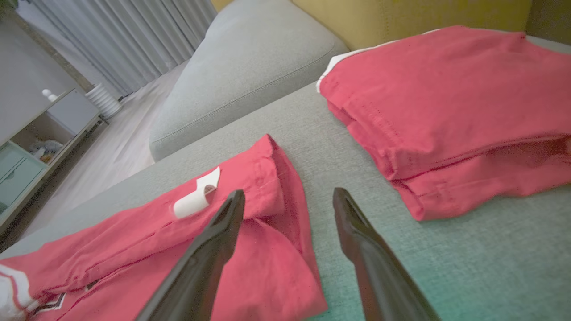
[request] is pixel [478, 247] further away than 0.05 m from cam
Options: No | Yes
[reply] Yes
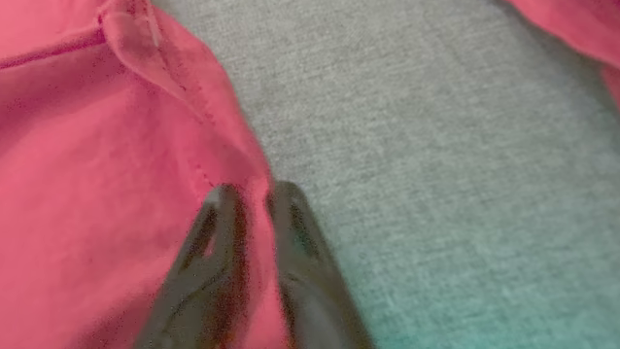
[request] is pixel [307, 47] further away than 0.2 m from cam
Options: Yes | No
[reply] No
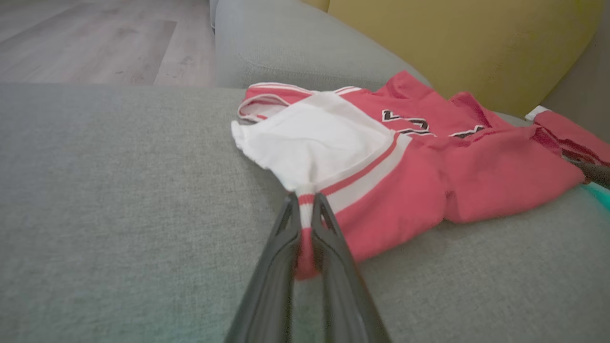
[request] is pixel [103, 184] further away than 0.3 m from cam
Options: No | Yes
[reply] No
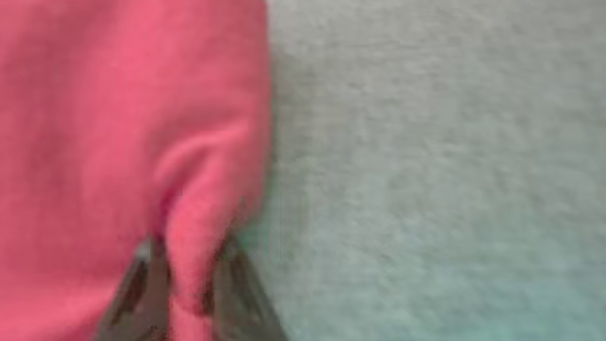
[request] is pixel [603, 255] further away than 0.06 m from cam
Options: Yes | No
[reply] Yes
